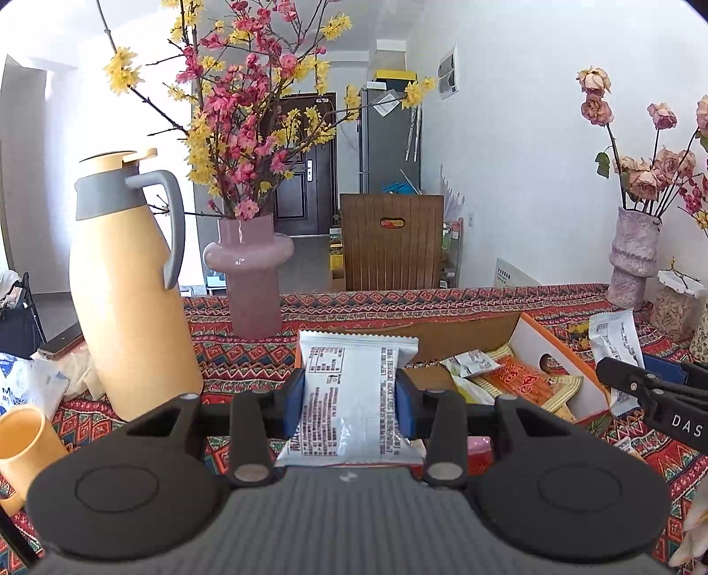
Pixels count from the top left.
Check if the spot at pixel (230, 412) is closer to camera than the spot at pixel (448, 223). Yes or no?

yes

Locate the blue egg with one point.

I'd need a view that shows the blue egg, and this one doesn't.

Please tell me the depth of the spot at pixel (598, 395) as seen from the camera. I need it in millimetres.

274mm

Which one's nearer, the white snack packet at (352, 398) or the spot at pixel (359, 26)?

the white snack packet at (352, 398)

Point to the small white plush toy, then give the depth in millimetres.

I can't find the small white plush toy in this picture.

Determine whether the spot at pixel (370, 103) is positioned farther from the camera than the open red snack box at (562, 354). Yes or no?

yes

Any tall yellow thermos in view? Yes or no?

yes

